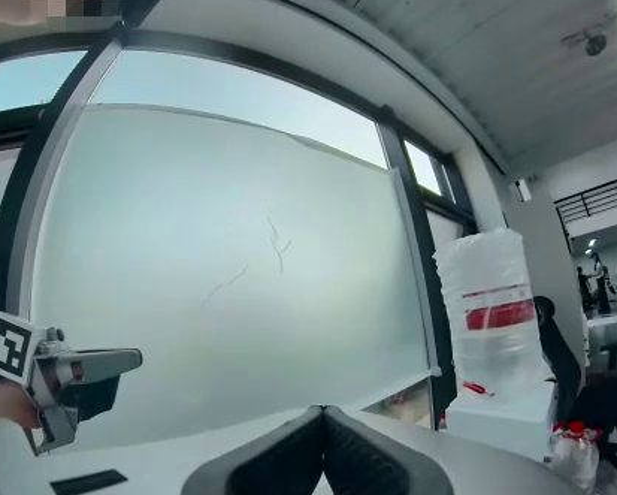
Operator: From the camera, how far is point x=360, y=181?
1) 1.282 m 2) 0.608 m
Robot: 1) 1.282 m
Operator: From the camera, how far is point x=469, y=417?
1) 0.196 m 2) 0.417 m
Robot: 2) 0.417 m
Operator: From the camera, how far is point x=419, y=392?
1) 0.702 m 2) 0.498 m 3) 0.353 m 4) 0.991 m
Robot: 4) 0.991 m
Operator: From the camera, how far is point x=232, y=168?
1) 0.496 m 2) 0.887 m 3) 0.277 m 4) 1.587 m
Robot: 2) 0.887 m
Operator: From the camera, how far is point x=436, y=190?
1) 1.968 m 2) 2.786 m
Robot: 1) 1.968 m
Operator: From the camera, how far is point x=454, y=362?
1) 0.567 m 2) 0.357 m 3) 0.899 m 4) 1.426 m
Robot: 1) 0.567 m
